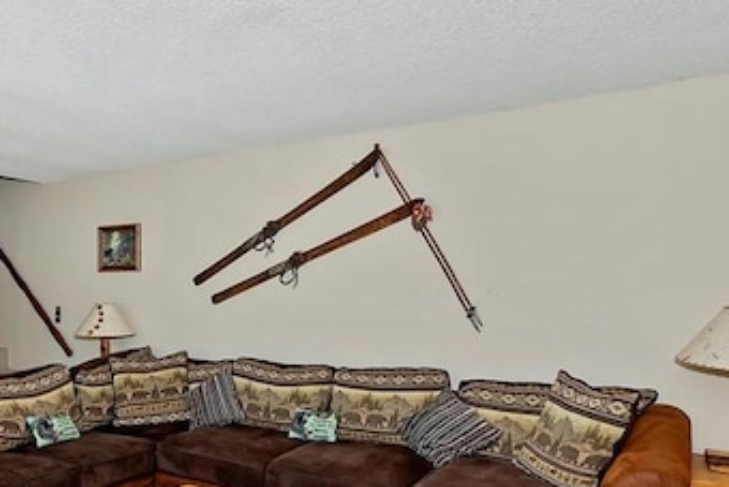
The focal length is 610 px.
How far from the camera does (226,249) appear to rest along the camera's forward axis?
4429 mm

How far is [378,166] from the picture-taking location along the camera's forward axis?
3986 millimetres

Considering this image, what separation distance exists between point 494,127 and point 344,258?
119 cm

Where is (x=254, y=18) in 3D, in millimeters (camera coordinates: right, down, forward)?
(-417, -821, 2275)

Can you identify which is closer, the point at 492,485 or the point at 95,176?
the point at 492,485

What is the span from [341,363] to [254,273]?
3.00 feet

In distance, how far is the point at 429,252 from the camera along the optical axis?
3810 mm

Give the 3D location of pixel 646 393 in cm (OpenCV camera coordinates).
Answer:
(128, 71, 306)

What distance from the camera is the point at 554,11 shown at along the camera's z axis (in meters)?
2.42

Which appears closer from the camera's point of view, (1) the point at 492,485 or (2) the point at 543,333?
(1) the point at 492,485

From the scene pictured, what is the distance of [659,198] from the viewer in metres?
3.36

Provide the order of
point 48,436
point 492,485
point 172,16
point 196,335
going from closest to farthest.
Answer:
point 172,16, point 492,485, point 48,436, point 196,335

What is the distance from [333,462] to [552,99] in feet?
7.28

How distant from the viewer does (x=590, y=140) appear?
350 centimetres

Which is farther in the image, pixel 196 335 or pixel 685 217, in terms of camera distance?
pixel 196 335

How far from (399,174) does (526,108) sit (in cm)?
79

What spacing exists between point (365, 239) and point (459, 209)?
622 millimetres

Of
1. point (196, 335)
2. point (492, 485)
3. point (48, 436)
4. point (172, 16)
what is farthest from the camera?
point (196, 335)

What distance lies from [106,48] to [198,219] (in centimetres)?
222

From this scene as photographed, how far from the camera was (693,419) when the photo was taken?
3.26 meters

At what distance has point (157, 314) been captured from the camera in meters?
4.68

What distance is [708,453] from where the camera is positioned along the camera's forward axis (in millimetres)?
2968

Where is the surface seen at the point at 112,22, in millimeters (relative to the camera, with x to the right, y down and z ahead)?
(-937, -815, 2208)
